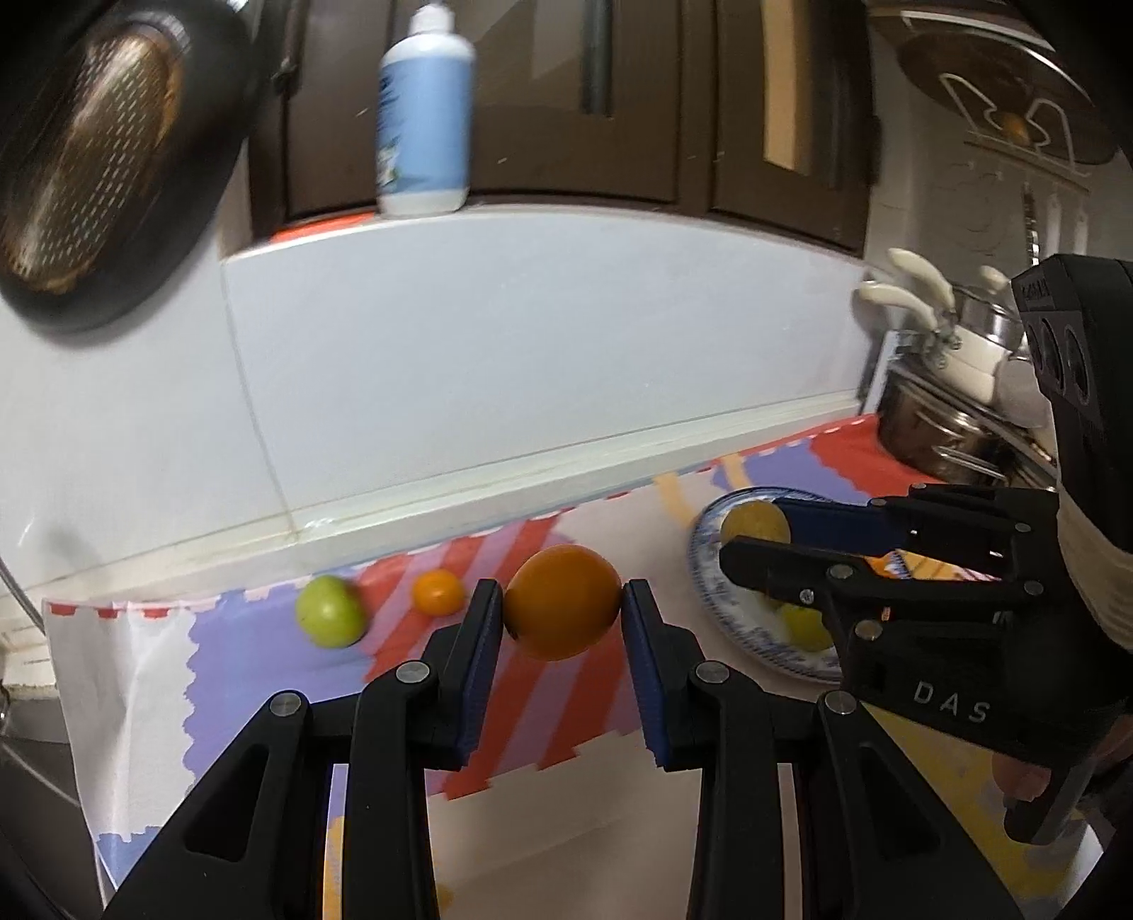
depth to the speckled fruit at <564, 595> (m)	0.104
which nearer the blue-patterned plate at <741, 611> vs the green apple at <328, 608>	green apple
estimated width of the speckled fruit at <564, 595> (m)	0.031
